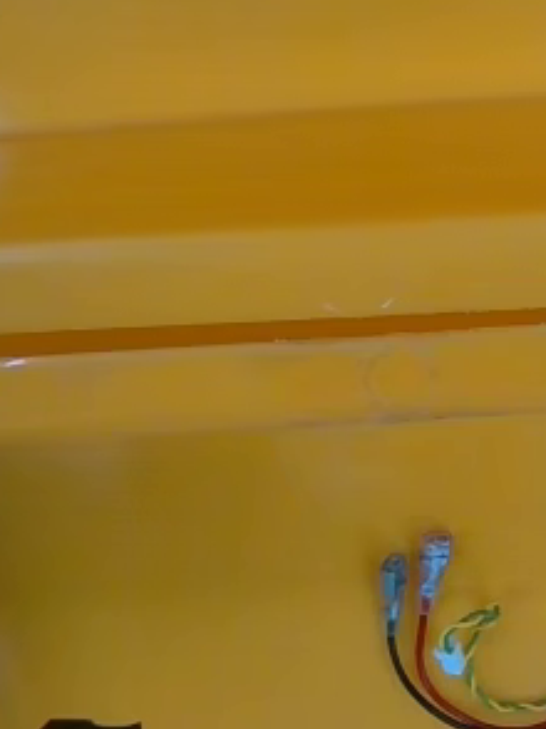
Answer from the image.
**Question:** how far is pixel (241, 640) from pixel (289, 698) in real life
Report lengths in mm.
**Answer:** 22 millimeters

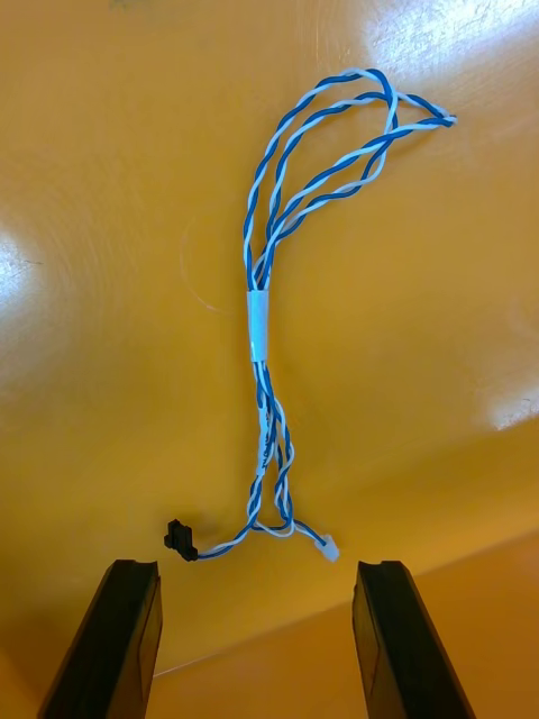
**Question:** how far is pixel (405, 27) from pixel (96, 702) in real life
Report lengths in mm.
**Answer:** 154 millimeters

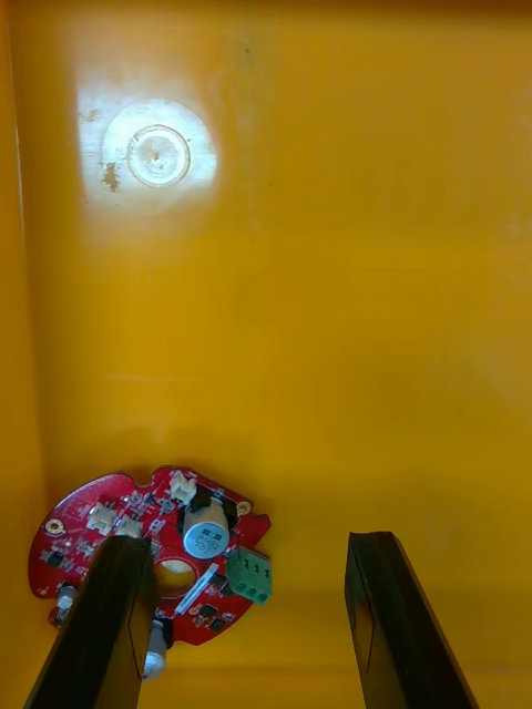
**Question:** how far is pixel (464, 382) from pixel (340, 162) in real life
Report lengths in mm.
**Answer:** 93 millimeters

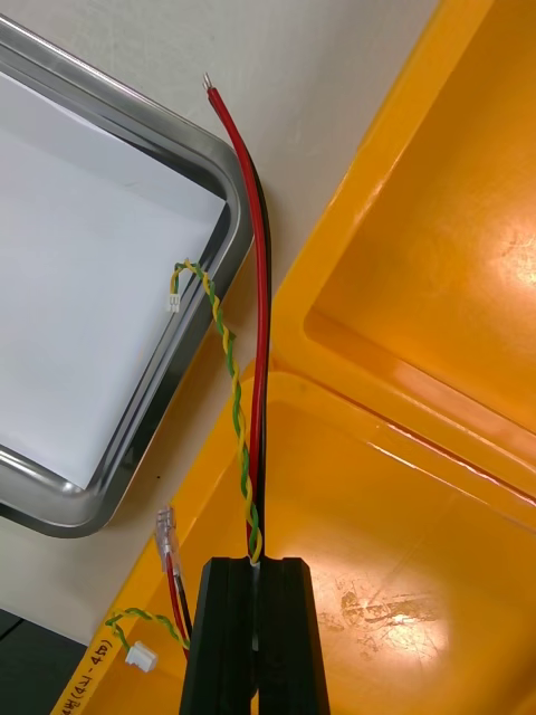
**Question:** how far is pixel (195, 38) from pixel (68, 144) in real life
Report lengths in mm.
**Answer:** 86 millimeters

